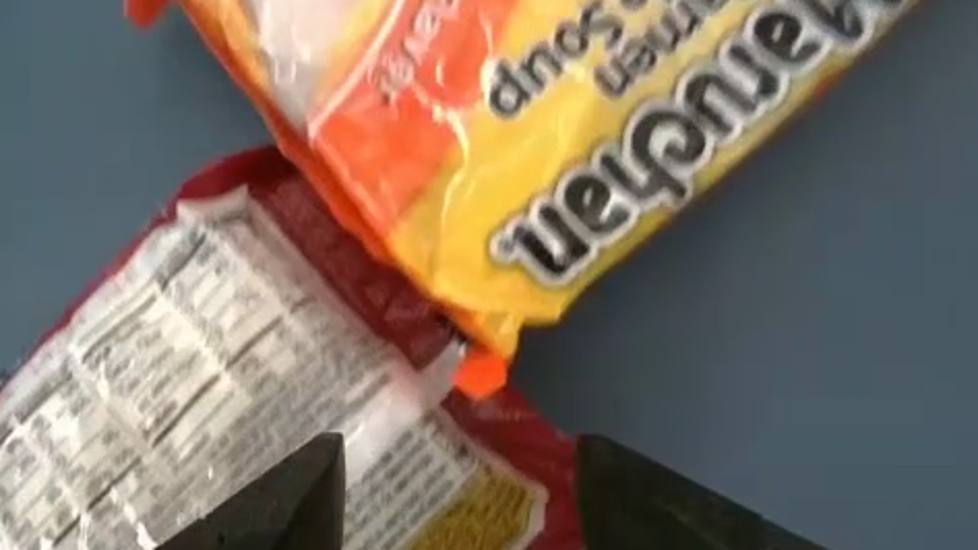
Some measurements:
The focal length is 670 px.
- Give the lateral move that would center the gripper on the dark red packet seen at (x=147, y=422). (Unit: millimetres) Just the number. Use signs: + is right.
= -56
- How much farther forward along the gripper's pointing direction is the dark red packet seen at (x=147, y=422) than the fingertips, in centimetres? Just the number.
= 1.3
